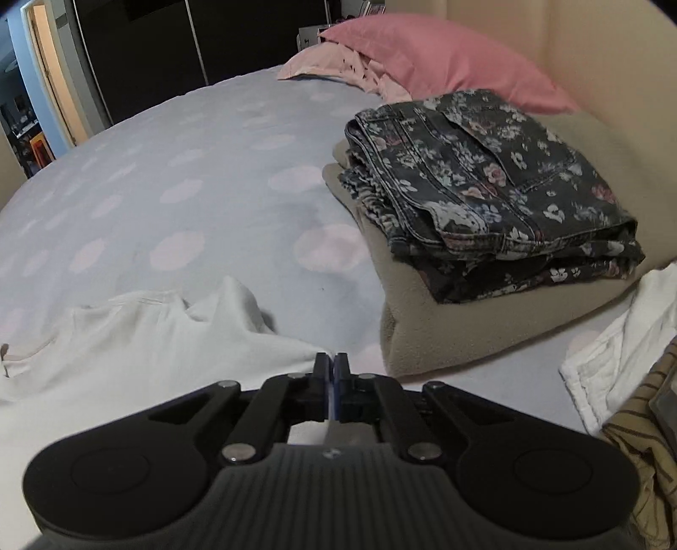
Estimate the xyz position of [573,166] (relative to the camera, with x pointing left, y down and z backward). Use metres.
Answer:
(-0.215, -0.107, -0.210)

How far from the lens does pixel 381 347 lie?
211 millimetres

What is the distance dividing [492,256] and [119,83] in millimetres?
2351

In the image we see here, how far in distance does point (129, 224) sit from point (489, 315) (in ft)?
1.496

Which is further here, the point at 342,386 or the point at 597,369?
the point at 597,369

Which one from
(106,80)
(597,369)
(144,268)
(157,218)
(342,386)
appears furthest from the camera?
(106,80)

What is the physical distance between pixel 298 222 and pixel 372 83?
52.2 centimetres

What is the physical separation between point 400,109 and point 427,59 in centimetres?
32.4

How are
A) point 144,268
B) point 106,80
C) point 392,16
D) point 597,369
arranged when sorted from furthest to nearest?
1. point 106,80
2. point 392,16
3. point 144,268
4. point 597,369

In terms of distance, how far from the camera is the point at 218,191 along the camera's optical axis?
397 millimetres

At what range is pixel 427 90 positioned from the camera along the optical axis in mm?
455

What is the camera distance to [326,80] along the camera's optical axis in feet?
2.494

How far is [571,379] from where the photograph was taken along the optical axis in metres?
0.174

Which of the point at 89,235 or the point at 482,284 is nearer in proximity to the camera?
the point at 482,284

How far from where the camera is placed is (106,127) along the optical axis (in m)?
1.561

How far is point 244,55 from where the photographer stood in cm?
160.7

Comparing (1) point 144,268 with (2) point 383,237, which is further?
(1) point 144,268

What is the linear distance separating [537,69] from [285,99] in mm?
587

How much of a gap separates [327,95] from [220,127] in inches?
10.30

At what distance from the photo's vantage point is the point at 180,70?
1528 mm

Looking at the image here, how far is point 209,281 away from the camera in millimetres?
287

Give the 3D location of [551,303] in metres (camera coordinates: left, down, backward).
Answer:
(-0.157, 0.014, -0.191)

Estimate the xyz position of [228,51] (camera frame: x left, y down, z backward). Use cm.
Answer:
(68.9, -150.9, -155.3)
